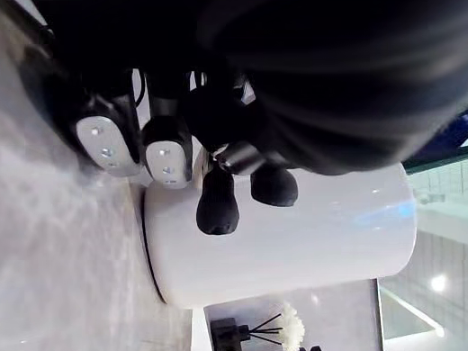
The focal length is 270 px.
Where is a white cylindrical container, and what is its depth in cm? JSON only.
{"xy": [347, 230], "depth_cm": 13.0}
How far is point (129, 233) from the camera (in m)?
0.124
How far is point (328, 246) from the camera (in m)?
0.132
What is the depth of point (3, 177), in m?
0.062
